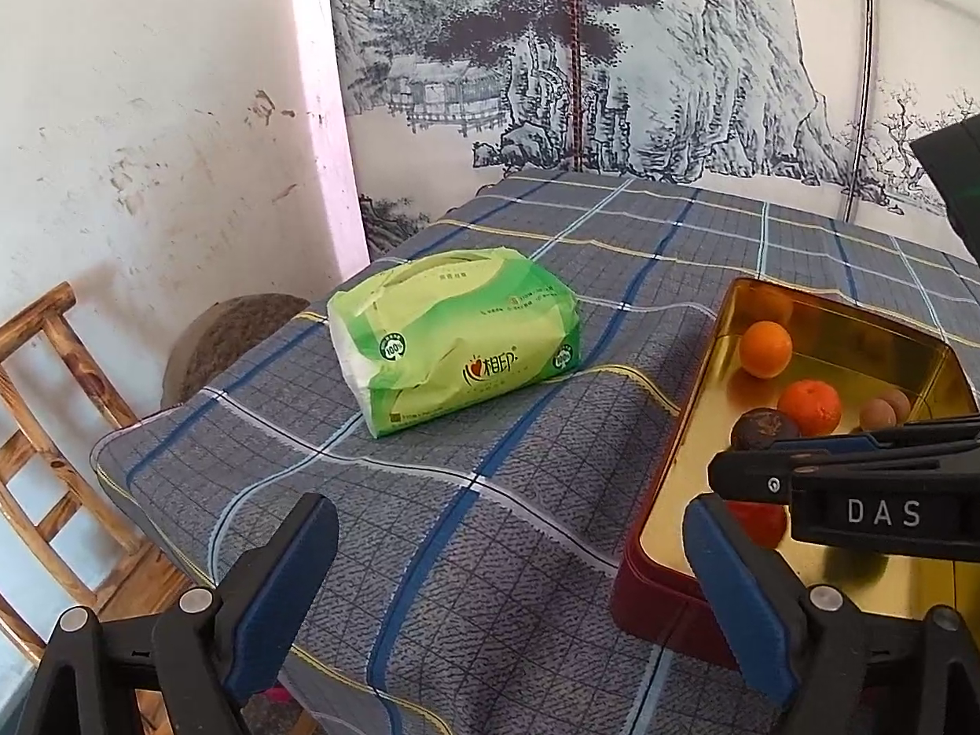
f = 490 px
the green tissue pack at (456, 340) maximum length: 14.0 cm
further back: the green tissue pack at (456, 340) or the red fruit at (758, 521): the green tissue pack
